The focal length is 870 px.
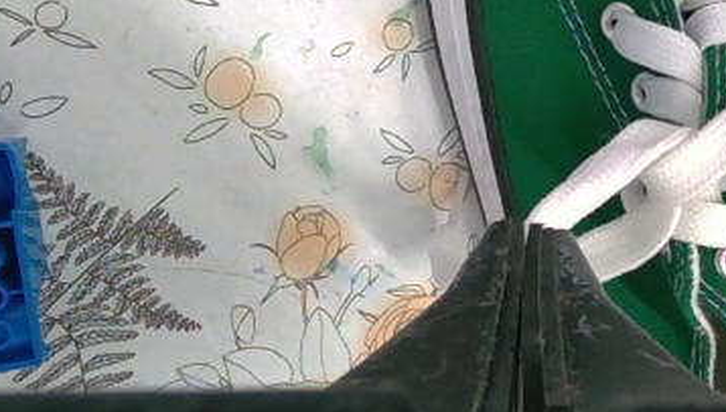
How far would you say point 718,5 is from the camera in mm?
176

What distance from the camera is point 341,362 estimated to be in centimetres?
23.7

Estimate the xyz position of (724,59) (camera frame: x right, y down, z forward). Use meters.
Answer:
(0.078, -0.031, 0.176)

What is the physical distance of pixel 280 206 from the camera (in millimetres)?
229

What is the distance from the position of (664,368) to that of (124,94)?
16.8 centimetres

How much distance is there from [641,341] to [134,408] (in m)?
0.066

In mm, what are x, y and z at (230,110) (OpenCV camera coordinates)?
(-31, -24, 224)

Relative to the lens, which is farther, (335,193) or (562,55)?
(335,193)

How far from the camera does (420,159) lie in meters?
0.232

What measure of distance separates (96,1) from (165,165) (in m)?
0.041

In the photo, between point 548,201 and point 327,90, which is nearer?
point 548,201

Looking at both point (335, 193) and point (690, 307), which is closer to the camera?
point (690, 307)

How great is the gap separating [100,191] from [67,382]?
0.046 metres

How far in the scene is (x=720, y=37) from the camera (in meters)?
0.175

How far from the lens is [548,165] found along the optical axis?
0.667 ft

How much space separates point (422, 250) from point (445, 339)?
142mm

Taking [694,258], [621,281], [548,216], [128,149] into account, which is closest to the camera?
[548,216]

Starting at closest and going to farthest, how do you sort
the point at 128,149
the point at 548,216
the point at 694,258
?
the point at 548,216, the point at 694,258, the point at 128,149

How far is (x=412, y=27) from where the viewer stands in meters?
0.227

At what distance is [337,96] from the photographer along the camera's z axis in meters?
0.227

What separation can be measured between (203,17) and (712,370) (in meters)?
0.149

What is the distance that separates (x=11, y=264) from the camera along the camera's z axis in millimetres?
208

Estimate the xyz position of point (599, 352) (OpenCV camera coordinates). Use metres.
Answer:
(0.024, 0.015, 0.087)
